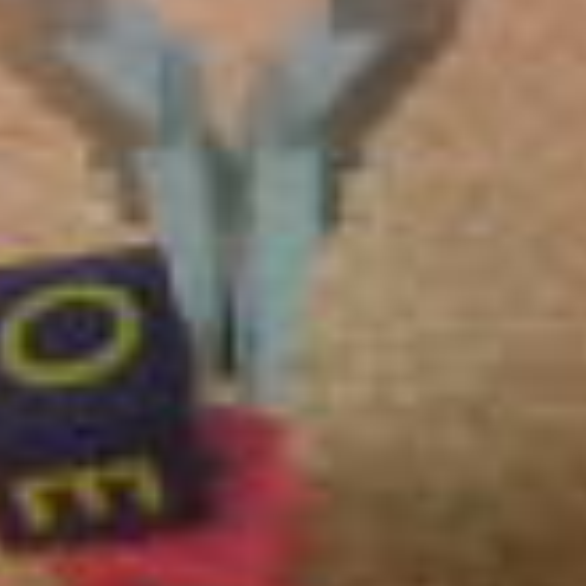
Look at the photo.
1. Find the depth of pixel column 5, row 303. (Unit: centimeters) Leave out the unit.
17.0
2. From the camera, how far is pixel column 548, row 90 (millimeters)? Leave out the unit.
311
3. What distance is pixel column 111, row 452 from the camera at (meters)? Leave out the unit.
0.159
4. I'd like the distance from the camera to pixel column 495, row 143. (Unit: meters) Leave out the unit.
0.297
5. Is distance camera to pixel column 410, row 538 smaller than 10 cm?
no
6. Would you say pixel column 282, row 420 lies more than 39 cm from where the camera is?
no
